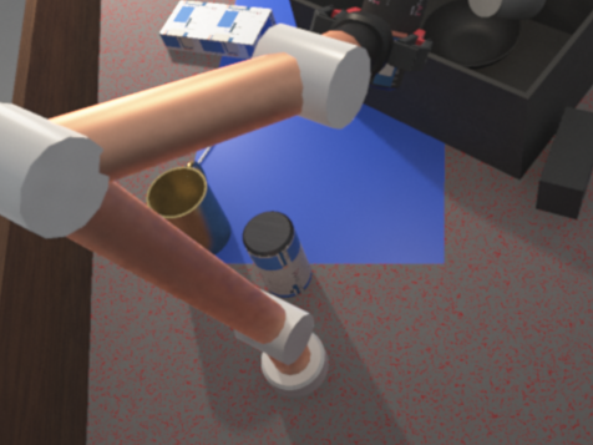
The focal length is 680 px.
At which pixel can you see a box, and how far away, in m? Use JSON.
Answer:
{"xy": [217, 29], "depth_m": 1.197}

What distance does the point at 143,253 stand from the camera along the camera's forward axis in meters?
0.485

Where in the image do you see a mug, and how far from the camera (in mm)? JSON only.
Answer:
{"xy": [182, 197], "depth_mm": 990}

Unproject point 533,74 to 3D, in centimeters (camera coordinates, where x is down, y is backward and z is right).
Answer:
(-23.4, -103.6, 37.4)

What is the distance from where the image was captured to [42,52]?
1.143 m

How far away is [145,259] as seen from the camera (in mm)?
492

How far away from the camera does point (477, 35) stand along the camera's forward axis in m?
1.101

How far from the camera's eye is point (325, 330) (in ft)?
2.901

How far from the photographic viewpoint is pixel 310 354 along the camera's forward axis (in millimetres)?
833

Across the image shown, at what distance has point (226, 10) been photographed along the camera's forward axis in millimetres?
1221

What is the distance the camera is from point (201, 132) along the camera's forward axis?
43.2 cm

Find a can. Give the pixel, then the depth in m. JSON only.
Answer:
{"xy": [277, 253], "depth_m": 0.824}

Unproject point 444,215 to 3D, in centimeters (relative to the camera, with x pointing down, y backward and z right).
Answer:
(-1.0, -93.8, 20.8)
